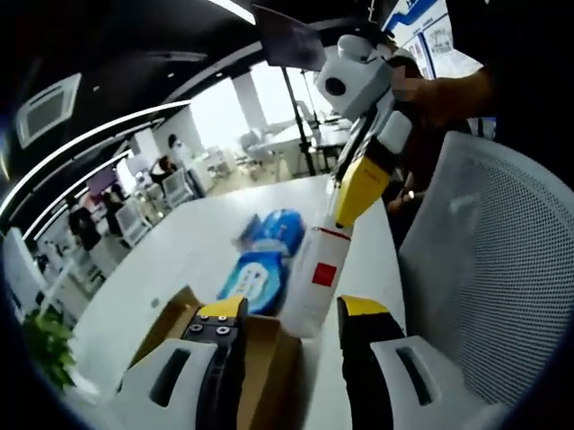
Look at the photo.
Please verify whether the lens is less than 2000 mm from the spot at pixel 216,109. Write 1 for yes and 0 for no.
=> 0
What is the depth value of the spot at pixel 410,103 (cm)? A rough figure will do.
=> It's 12 cm away.
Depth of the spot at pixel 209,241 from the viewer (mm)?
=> I'd say 611 mm.
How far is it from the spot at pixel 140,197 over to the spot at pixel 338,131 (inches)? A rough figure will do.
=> Just about 159 in.
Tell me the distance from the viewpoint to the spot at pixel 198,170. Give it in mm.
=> 3868 mm.
